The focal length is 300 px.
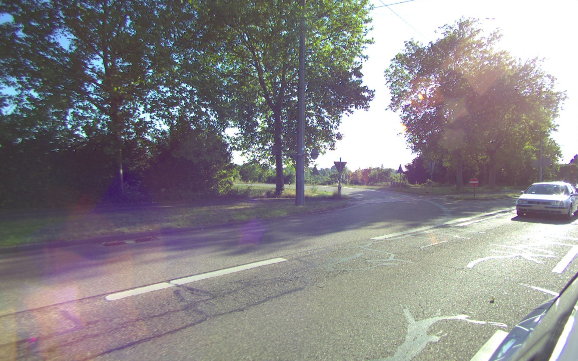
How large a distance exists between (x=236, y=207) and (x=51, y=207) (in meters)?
7.93

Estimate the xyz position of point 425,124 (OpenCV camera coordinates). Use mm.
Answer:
(13815, -4941, 29502)

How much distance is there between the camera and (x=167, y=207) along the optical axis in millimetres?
14059

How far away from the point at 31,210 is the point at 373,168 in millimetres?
61120

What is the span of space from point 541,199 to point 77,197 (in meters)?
20.3

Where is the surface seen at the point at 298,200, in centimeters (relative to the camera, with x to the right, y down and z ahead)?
(75, 126, 1667)

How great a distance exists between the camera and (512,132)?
3617 cm

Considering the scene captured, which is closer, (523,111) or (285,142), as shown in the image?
(285,142)

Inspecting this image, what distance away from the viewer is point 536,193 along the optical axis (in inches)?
487

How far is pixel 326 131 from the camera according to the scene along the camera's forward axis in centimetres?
2295

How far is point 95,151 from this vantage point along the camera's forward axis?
15063 mm

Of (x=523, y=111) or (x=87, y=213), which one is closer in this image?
(x=87, y=213)

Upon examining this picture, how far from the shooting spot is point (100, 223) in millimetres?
8852

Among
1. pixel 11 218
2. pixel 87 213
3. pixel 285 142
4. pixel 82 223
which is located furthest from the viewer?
pixel 285 142

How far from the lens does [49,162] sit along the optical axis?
1349 centimetres

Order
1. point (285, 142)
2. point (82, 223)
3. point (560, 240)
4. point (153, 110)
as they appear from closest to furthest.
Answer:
point (560, 240)
point (82, 223)
point (153, 110)
point (285, 142)

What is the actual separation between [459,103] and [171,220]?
30098 mm

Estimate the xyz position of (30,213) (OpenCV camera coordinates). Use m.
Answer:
(-9.52, 1.32, 11.19)

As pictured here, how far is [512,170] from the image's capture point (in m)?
64.2

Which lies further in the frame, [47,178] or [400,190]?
[400,190]

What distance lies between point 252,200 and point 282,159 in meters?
8.73

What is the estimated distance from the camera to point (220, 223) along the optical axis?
374 inches

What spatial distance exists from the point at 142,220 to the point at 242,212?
3.79 meters
